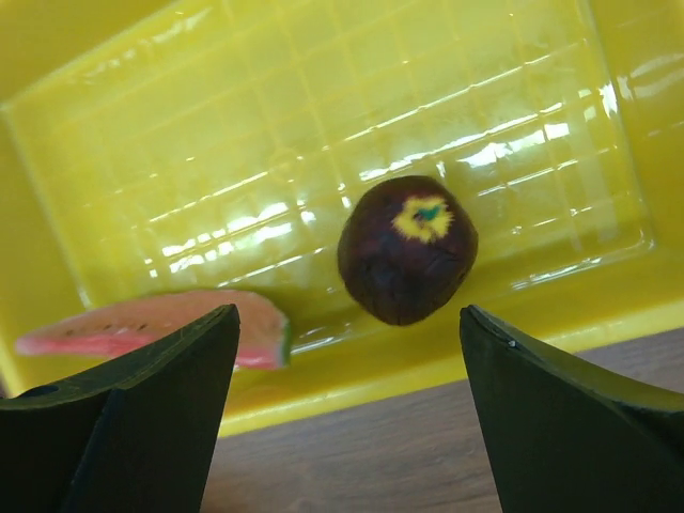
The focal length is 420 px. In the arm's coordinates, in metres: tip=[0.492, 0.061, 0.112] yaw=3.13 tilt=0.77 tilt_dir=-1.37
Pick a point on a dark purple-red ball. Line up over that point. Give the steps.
Dark purple-red ball: pixel (408, 250)
Going straight down, the gripper lands at: (367, 290)
Error right in the picture ≈ 0.019 m
Error up in the picture ≈ 0.019 m
Picture right, in the arm's axes = (cos(yaw), sin(yaw)) = (cos(3.13), sin(3.13)) = (-1.000, 0.012)
Picture up, in the arm's axes = (-sin(yaw), cos(yaw)) = (-0.012, -1.000)
Move = error right × picture right + error up × picture up = 0.019 × (-1.000, 0.012) + 0.019 × (-0.012, -1.000) = (-0.019, -0.019) m
Goal = tip + move = (0.492, 0.061) + (-0.019, -0.019) = (0.473, 0.042) m
Distance to move = √((-0.019)² + (-0.019)²) = 0.027 m
Already lined up (within 0.02 m)? 0.027 ≥ 0.02, so no
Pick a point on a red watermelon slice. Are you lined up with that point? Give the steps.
Red watermelon slice: pixel (150, 326)
Going straight down, the gripper lands at: (367, 290)
Error right in the picture ≈ -0.121 m
Error up in the picture ≈ -0.026 m
Picture right, in the arm's axes = (cos(yaw), sin(yaw)) = (cos(3.13), sin(3.13)) = (-1.000, 0.012)
Picture up, in the arm's axes = (-sin(yaw), cos(yaw)) = (-0.012, -1.000)
Move = error right × picture right + error up × picture up = -0.121 × (-1.000, 0.012) + (-0.026) × (-0.012, -1.000) = (0.121, 0.025) m
Goal = tip + move = (0.492, 0.061) + (0.121, 0.025) = (0.613, 0.086) m
Distance to move = √(0.121² + 0.025²) = 0.124 m
Lined up (within 0.02 m)? 0.124 ≥ 0.02, so no
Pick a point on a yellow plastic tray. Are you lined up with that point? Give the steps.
Yellow plastic tray: pixel (267, 118)
Going straight down, the gripper lands at: (367, 290)
Error right in the picture ≈ -0.066 m
Error up in the picture ≈ 0.088 m
Picture right, in the arm's axes = (cos(yaw), sin(yaw)) = (cos(3.13), sin(3.13)) = (-1.000, 0.012)
Picture up, in the arm's axes = (-sin(yaw), cos(yaw)) = (-0.012, -1.000)
Move = error right × picture right + error up × picture up = -0.066 × (-1.000, 0.012) + 0.088 × (-0.012, -1.000) = (0.065, -0.089) m
Goal = tip + move = (0.492, 0.061) + (0.065, -0.089) = (0.557, -0.028) m
Distance to move = √(0.065² + (-0.089)²) = 0.110 m
Lined up (within 0.02 m)? 0.110 ≥ 0.02, so no
